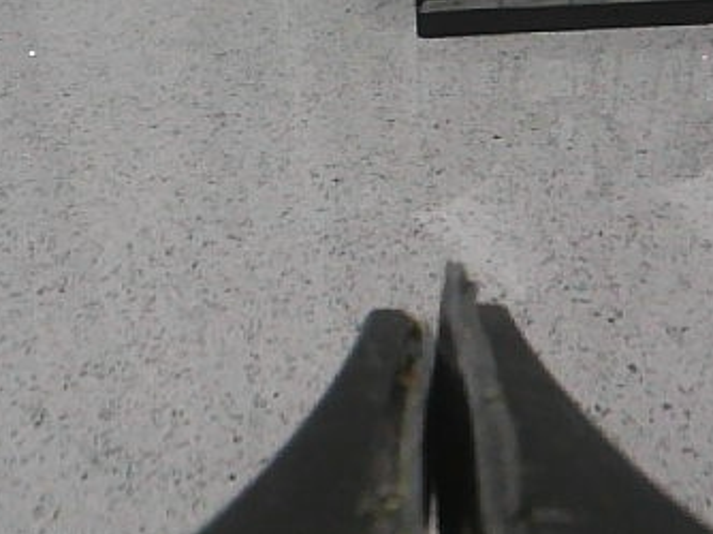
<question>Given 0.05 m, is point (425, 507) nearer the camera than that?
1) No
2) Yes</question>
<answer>1) No</answer>
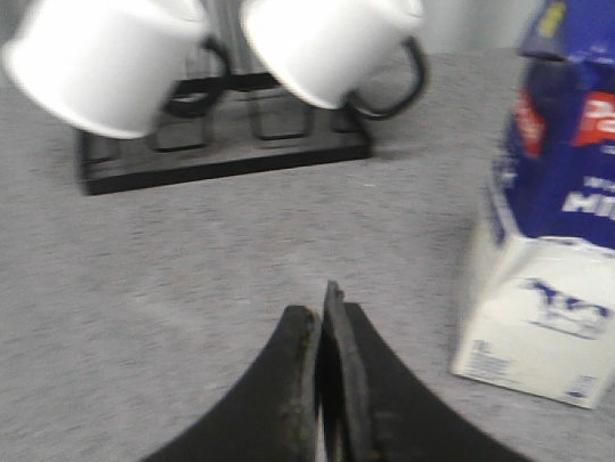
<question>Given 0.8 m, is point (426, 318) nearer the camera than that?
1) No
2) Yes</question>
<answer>2) Yes</answer>
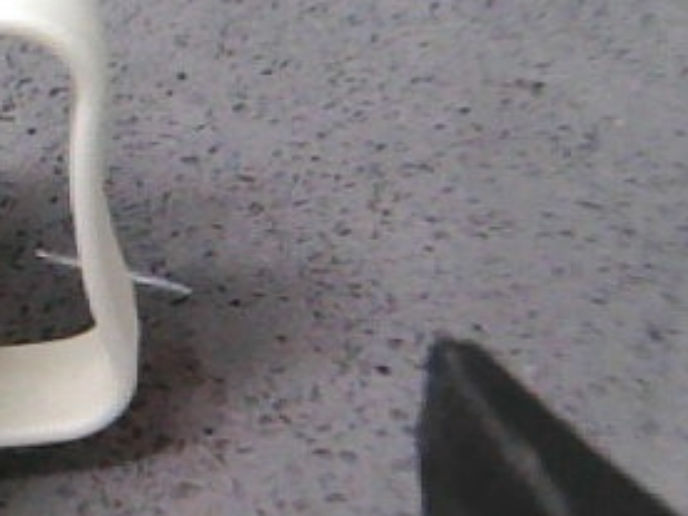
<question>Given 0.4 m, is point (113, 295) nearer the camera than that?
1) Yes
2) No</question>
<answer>1) Yes</answer>
